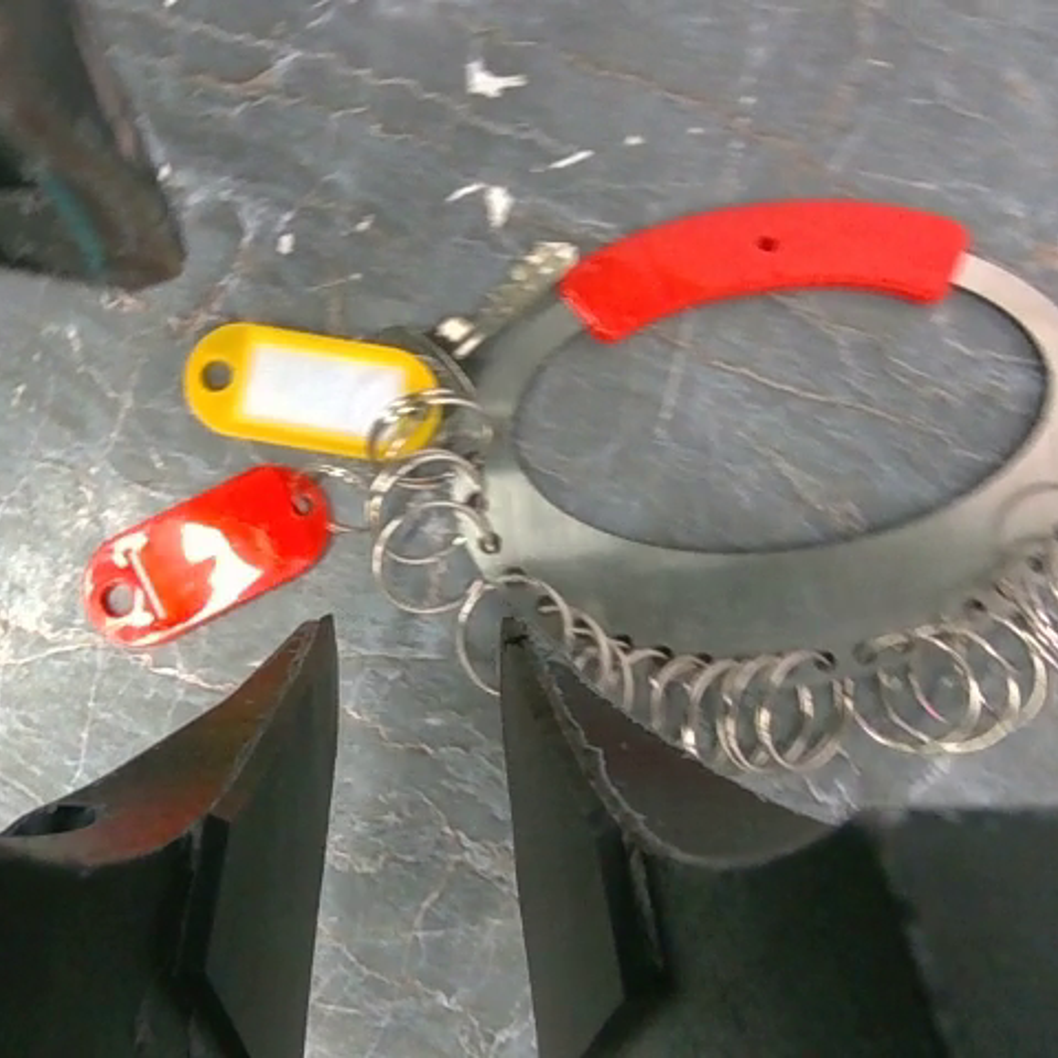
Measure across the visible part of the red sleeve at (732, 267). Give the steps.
True span ~ 8.3 cm
Opposite edges: (558, 289), (969, 238)
Span in pixels = sqrt((969 - 558)**2 + (289 - 238)**2) = 414 px
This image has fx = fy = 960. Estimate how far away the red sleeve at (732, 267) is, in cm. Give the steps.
Depth = focal length * true span / span in pixels = 960 * 8.3 / 414 = 19.2 cm
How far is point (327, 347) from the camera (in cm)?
18.1
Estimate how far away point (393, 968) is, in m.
0.183
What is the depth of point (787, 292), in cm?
19.0
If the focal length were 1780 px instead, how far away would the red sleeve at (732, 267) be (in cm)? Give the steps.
Depth = focal length * true span / span in pixels = 1780 * 8.3 / 414 = 35.7 cm
